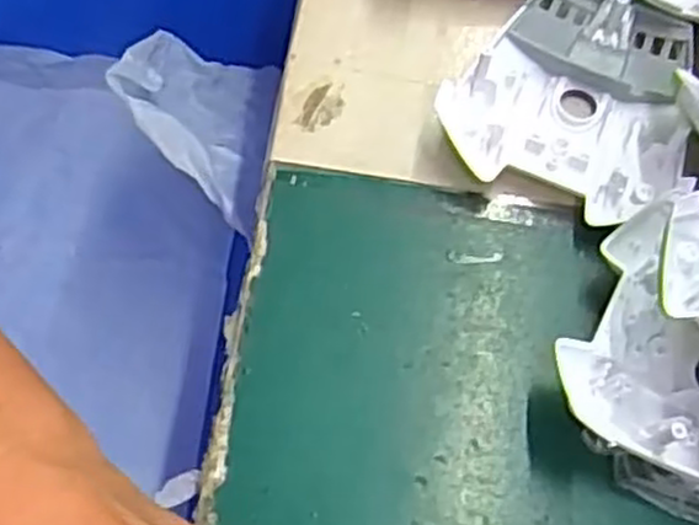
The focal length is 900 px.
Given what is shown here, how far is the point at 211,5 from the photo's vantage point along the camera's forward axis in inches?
29.58

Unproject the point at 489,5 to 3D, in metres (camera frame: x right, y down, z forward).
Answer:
(0.062, -0.115, 0.403)

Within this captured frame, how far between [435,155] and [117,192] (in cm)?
47.0

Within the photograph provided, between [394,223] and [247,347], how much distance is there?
7.5cm

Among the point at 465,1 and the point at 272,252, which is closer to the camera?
the point at 272,252

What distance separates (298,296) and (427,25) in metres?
0.143

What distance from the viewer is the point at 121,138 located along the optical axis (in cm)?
79.8

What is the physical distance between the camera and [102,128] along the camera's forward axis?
807mm

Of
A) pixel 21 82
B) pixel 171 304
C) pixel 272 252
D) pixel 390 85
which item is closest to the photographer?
pixel 272 252

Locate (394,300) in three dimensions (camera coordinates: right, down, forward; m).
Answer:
(0.017, 0.014, 0.340)

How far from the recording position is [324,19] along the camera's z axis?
1.310 ft

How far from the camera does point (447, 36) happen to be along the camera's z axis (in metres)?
0.396

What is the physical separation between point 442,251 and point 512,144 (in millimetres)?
53

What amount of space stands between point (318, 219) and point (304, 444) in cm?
9.1

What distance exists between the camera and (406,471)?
1.023 ft

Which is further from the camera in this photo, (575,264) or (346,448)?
(575,264)

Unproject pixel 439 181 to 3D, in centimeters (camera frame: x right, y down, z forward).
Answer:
(3.7, -3.3, 36.4)

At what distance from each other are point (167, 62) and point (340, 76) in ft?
1.101

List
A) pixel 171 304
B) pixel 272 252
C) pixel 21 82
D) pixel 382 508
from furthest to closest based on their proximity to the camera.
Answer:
pixel 21 82, pixel 171 304, pixel 272 252, pixel 382 508

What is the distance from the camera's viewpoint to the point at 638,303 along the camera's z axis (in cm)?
31.9

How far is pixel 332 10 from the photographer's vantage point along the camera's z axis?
403 millimetres

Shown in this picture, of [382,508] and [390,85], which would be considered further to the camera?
[390,85]

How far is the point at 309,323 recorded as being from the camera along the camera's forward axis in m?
0.336
